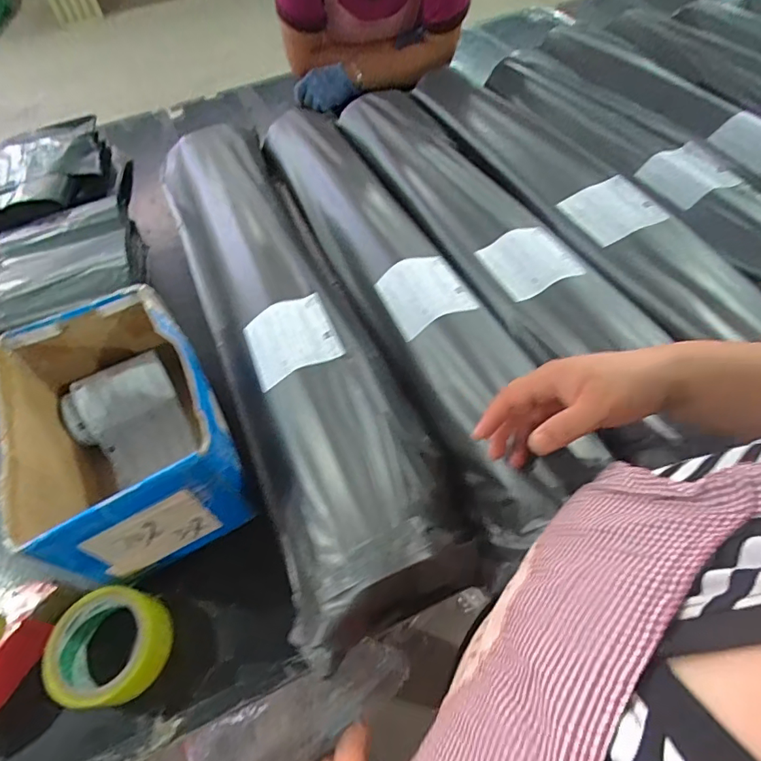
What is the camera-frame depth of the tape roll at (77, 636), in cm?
45.8
